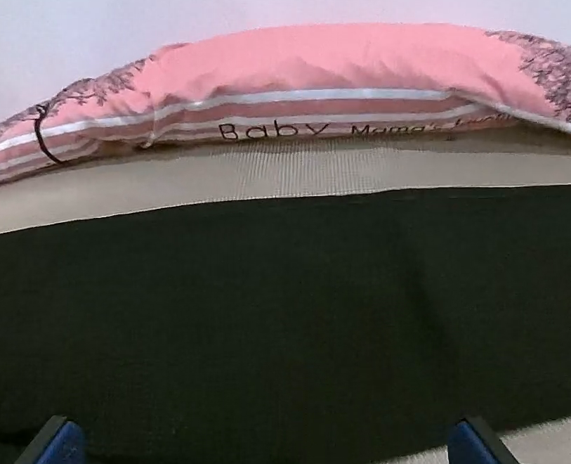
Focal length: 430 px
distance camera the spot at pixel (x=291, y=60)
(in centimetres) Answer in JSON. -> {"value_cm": 33.8}
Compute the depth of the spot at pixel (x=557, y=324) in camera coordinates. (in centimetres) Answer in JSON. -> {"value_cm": 20.5}
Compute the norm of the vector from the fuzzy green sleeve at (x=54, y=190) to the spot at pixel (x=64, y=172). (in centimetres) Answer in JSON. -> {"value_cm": null}
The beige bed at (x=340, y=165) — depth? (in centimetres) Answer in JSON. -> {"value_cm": 34.7}
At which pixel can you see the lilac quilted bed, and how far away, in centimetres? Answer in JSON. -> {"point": null, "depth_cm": null}
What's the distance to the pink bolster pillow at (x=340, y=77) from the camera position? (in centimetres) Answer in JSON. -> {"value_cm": 32.9}
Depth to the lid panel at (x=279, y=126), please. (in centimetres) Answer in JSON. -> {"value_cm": null}
